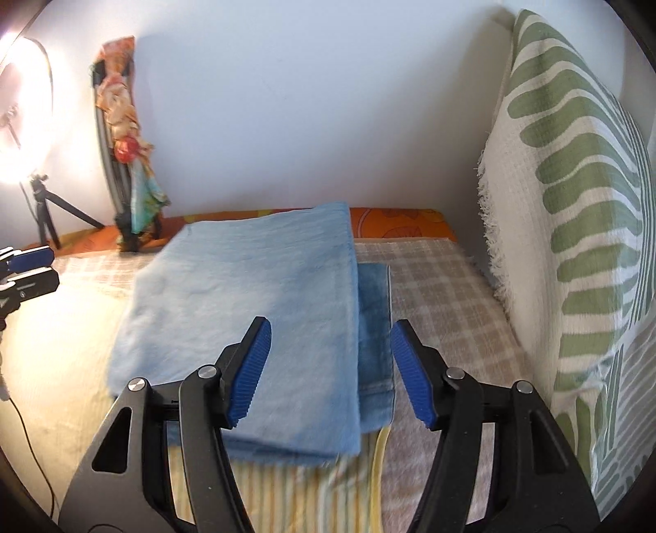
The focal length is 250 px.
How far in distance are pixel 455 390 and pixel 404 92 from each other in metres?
0.37

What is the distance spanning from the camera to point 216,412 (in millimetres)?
57

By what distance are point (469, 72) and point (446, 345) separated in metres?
0.39

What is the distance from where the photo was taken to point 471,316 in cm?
27.6

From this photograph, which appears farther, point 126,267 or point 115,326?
point 126,267

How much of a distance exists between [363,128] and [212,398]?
1.203 ft

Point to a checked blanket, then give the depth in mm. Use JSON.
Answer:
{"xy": [443, 295], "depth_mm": 298}

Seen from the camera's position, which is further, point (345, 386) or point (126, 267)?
point (126, 267)

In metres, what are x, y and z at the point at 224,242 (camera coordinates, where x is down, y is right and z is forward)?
(-0.027, -0.123, 0.277)

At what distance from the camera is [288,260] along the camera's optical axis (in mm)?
245

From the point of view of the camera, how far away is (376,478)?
153mm

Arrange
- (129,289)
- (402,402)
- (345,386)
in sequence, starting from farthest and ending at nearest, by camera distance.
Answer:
1. (129,289)
2. (402,402)
3. (345,386)

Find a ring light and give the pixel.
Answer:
[21,111]

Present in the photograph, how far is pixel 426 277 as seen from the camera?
32.0cm

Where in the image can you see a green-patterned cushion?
(574, 230)

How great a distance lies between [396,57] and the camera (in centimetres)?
25.1

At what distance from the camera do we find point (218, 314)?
8.27 inches

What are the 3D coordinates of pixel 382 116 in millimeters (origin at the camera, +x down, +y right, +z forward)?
(-216, 76, 317)

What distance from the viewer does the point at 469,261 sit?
1.148 ft

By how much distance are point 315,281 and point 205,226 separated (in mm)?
183
